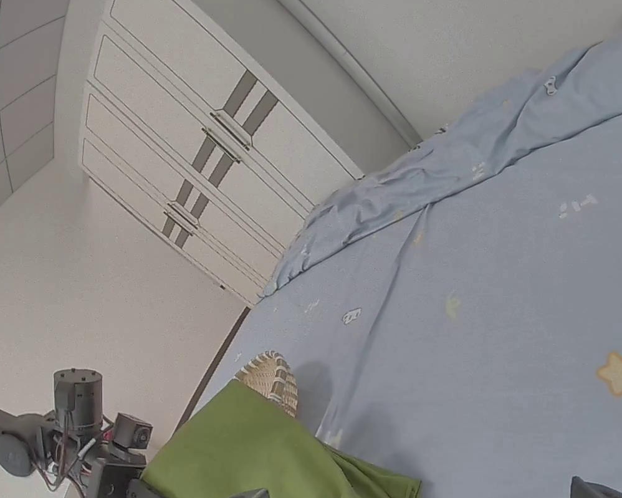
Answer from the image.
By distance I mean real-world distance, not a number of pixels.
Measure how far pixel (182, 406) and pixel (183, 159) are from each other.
My estimate is 2.35 metres.
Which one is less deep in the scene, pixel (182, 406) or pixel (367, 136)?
Pixel (367, 136) sits closer.
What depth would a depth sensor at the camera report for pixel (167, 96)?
I'd estimate 1.57 metres.
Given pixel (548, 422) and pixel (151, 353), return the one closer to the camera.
Pixel (548, 422), by the look of it.
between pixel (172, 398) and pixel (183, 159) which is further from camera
Pixel (172, 398) is farther.
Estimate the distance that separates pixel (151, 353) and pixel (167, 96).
Best guess: 2.22 metres.
